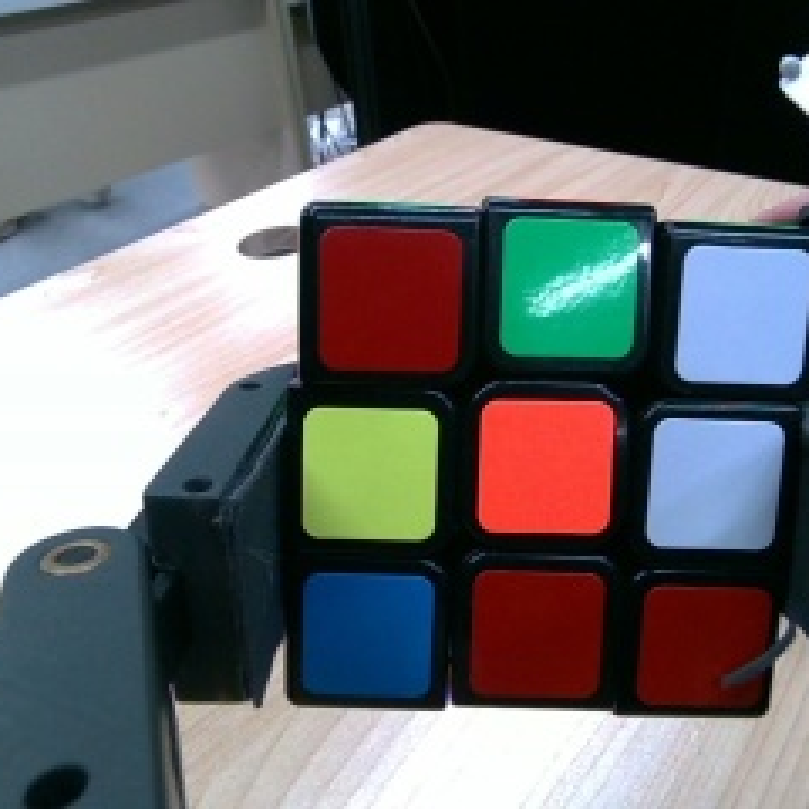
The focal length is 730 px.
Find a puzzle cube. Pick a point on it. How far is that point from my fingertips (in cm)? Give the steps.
Where the fingertips would meet: pixel (510, 452), depth: about 11.4 cm
Puzzle cube: pixel (554, 456), depth: about 8.5 cm
Forward = object depth - fingertip depth = 8.5 - 11.4 = -2.9 cm
Right of the fingertips: about 0.3 cm
Down from the fingertips: about -0.1 cm
Straight-line distance = sqrt(forward^2 + right^2 + down^2) = sqrt((-2.9)^2 + 0.3^2 + (-0.1)^2) = 2.9 cm
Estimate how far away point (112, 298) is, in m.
0.418
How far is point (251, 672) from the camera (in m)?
0.076
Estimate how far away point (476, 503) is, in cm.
8.7
